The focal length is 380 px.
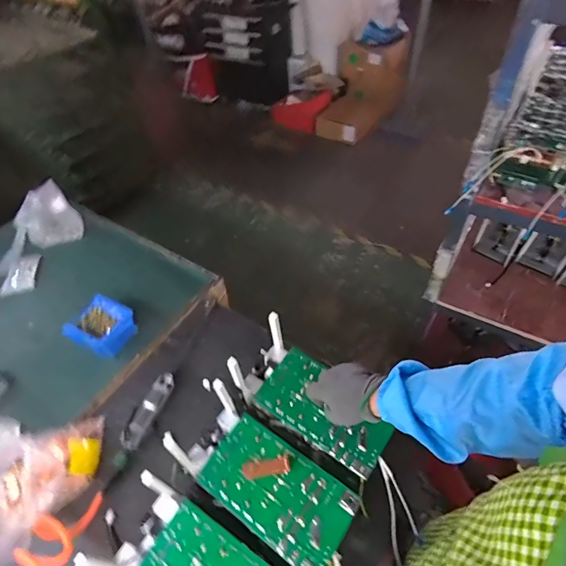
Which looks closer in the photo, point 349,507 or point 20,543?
point 349,507

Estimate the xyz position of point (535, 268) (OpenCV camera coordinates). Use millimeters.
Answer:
(814, -48, 1227)

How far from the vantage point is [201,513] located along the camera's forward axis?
557 mm

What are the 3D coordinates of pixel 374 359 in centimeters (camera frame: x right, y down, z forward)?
(43.0, 35.9, 179.3)

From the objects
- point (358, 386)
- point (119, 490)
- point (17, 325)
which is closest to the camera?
point (358, 386)

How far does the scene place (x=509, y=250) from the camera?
48.20 inches

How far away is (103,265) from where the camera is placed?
118.0 centimetres

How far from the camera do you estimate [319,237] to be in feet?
7.235

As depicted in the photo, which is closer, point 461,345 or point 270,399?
point 270,399

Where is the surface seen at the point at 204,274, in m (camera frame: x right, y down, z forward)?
(-0.215, -0.023, 1.037)

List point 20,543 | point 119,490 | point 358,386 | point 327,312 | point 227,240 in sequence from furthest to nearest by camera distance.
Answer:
1. point 227,240
2. point 327,312
3. point 119,490
4. point 20,543
5. point 358,386

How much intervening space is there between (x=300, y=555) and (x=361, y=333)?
140.5 centimetres

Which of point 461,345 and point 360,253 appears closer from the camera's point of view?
point 461,345

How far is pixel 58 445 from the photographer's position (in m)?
0.700

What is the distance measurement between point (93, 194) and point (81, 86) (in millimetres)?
599

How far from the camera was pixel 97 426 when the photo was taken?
77.5 cm

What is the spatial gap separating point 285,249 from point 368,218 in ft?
1.767

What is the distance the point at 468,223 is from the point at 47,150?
7.154ft

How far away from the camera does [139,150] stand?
243.0 cm

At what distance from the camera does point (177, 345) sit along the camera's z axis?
903mm

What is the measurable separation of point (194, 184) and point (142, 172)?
333 mm

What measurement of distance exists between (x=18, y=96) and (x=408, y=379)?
234.0 cm

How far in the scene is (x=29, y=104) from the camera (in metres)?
1.973
